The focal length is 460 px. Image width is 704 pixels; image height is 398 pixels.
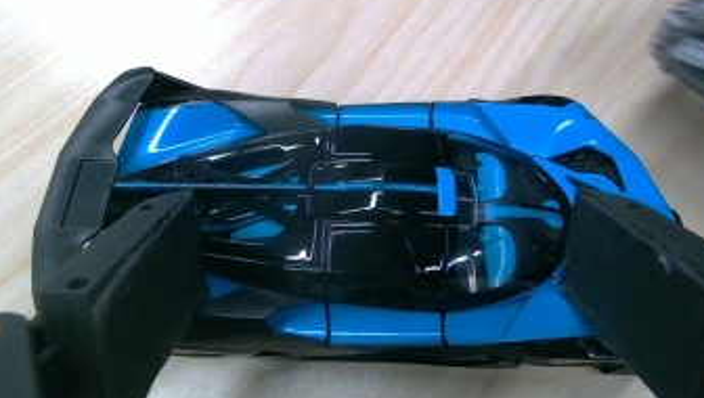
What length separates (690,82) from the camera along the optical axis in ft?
0.45

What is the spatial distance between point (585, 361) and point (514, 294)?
0.02 metres

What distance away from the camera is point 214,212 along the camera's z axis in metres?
0.09

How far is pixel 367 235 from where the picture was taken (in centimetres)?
10.0

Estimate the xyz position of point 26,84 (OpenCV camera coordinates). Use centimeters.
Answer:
(-11.8, -4.1, 15.9)

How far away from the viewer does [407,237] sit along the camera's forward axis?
10.2 centimetres

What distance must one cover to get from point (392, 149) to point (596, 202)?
0.04 meters

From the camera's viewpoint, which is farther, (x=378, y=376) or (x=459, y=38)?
(x=459, y=38)

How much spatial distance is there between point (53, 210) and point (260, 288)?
0.04 meters

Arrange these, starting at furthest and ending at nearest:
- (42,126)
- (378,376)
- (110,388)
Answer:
1. (42,126)
2. (378,376)
3. (110,388)

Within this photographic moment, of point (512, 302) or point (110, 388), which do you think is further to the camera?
point (512, 302)

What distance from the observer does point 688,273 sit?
0.210ft

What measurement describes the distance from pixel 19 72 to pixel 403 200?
0.504ft

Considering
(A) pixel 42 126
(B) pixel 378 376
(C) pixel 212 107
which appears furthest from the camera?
(A) pixel 42 126

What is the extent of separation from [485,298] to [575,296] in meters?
0.02

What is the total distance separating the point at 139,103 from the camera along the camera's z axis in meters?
0.10

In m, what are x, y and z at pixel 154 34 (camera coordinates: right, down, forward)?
(-0.075, -0.063, 0.169)

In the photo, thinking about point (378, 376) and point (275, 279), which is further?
point (378, 376)

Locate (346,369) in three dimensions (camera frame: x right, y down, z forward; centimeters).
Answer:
(-0.1, 4.4, 12.0)

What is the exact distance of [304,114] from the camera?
0.321 ft

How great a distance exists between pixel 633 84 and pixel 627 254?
11.0 centimetres

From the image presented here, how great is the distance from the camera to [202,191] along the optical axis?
0.09m

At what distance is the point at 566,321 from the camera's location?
0.310 ft
